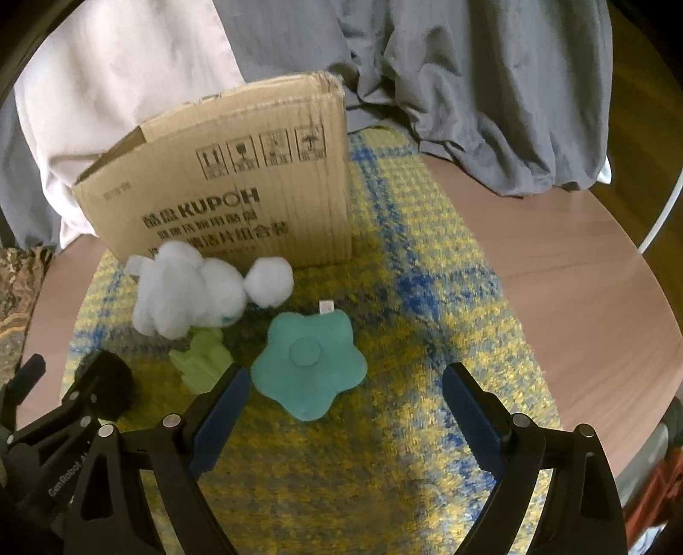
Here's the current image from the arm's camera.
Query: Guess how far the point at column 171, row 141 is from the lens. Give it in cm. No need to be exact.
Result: Approximately 12 centimeters
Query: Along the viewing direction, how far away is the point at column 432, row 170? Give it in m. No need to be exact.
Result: Approximately 0.36 meters
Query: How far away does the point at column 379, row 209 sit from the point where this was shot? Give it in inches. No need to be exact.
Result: Approximately 11 inches
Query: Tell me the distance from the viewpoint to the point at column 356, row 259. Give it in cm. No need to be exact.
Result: Approximately 25 centimeters
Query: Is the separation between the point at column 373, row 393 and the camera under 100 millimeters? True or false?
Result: False
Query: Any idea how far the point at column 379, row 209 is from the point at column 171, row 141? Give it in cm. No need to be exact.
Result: Approximately 23 centimeters
